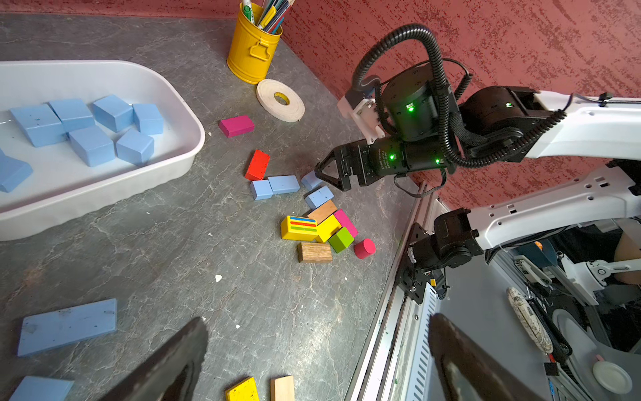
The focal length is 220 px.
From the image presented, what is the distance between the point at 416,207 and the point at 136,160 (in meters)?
0.64

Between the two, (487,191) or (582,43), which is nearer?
(582,43)

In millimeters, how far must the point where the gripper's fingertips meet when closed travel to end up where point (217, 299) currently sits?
244

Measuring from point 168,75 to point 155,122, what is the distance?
0.479ft

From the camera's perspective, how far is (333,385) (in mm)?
311

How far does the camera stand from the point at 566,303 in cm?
90.3

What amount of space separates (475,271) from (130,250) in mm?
787

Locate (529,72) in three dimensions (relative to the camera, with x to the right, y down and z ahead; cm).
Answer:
(48.7, -27.2, 51.6)

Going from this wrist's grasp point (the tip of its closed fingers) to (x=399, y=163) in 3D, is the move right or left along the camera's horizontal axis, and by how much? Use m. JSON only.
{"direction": "right", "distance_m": 0.118}

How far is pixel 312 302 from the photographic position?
0.35 metres

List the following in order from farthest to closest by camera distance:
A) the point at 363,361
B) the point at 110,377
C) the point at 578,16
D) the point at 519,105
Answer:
the point at 578,16
the point at 363,361
the point at 519,105
the point at 110,377

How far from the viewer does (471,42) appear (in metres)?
0.54

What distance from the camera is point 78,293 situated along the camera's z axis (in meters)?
0.23

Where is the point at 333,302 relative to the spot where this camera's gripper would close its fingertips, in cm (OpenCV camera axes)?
(2.5, 11.0, 27.6)

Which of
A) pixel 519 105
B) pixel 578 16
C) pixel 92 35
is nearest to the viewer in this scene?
pixel 519 105

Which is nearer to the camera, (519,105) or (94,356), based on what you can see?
(94,356)

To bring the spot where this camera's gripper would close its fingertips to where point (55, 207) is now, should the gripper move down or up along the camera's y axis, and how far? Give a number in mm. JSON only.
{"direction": "up", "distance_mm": 43}

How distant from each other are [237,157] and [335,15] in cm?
53.2

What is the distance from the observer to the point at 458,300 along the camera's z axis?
54.5 centimetres

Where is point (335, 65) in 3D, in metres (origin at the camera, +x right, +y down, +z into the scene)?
(0.057, -0.400, 0.722)

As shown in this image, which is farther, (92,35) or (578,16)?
(578,16)

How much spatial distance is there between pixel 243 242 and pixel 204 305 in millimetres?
92

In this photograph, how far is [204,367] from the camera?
0.25 meters

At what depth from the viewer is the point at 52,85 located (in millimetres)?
269

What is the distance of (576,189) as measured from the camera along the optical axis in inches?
13.39

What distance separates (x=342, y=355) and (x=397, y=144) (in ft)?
0.99

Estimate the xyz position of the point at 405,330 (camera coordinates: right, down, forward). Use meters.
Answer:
(0.163, 0.230, 0.419)
